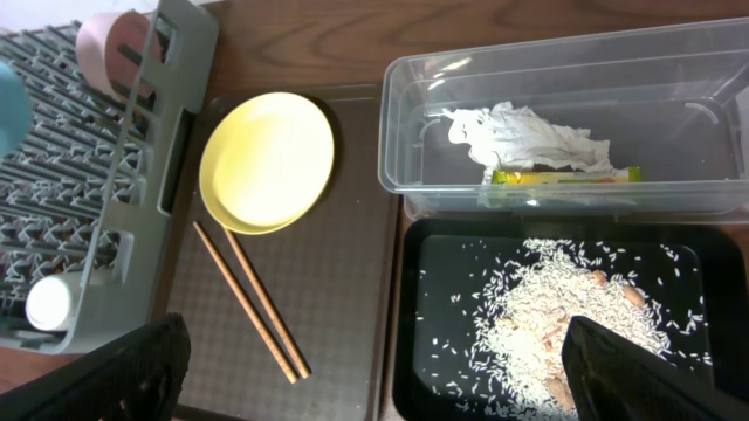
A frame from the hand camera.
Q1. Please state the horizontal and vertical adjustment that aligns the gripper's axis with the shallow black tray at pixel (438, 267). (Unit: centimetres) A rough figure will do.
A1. Right 7 cm; down 15 cm.

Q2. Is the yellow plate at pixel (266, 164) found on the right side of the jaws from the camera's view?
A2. No.

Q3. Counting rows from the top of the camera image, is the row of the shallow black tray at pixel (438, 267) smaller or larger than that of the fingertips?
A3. Smaller.

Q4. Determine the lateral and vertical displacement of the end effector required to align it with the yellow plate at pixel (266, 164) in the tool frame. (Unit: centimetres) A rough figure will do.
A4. Left 14 cm; down 8 cm.

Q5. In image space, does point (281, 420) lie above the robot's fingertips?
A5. No.

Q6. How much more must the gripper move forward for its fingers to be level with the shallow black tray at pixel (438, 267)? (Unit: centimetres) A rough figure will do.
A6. About 26 cm.

